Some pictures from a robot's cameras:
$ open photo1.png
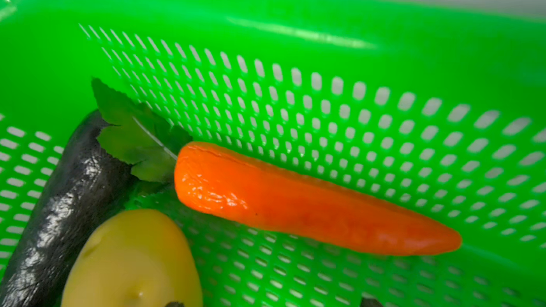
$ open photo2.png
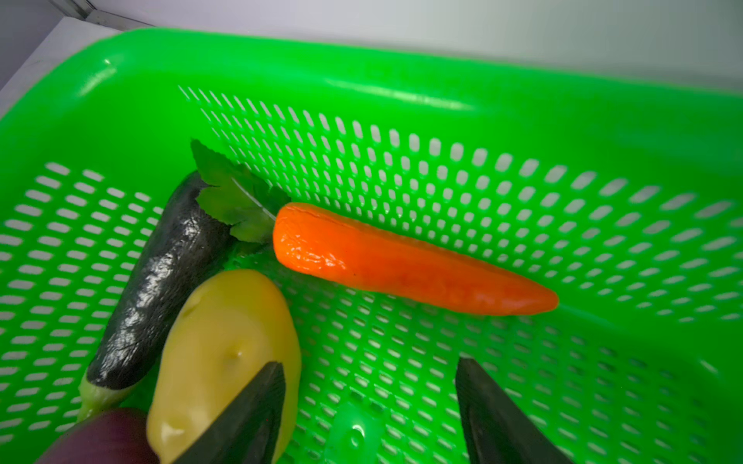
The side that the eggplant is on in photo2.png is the left.
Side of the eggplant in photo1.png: left.
